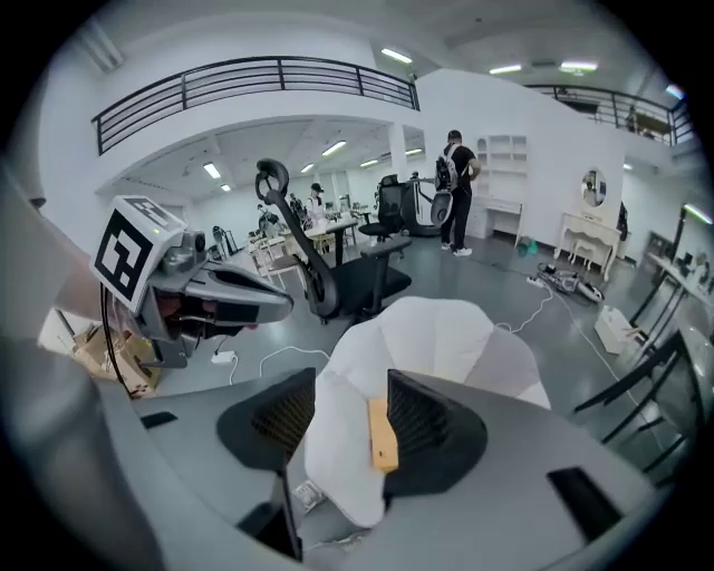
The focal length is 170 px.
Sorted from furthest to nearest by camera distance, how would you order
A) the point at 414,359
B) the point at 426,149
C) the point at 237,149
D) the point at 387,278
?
the point at 426,149, the point at 237,149, the point at 387,278, the point at 414,359

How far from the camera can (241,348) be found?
4.086ft

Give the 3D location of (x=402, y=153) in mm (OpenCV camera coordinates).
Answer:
(1003, -2776, 2840)

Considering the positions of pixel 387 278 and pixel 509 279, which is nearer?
pixel 387 278

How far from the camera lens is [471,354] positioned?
0.54 m

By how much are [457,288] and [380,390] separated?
1.38 meters

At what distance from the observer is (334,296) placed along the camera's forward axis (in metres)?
0.78

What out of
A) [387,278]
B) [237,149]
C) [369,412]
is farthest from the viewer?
[237,149]

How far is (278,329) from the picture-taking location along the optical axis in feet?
4.65

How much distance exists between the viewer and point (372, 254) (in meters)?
0.67

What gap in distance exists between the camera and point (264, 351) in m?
1.20

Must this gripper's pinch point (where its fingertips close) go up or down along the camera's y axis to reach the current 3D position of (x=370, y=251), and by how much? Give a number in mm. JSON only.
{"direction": "up", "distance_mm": 205}

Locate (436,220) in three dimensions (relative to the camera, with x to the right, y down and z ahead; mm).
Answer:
(1124, -919, 2043)

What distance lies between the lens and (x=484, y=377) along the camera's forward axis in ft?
1.59

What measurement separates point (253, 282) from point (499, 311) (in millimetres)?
1666

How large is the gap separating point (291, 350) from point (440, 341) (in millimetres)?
1028

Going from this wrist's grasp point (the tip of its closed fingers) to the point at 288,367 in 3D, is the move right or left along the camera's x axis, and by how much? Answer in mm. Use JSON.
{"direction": "left", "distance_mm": 438}

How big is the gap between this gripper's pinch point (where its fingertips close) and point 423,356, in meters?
0.60

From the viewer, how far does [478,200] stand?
2.30 metres

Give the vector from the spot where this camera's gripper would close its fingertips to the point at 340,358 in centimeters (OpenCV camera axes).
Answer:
(-4.0, 21.3, 50.1)

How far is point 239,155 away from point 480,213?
17.108 feet

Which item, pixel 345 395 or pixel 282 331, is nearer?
pixel 345 395

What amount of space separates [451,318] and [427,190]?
2.85m

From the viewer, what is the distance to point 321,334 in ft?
4.28

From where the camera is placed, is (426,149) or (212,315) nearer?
(212,315)

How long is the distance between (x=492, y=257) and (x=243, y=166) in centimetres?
603.9

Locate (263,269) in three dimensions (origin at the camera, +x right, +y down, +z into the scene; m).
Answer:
(-1.488, -0.317, 2.603)
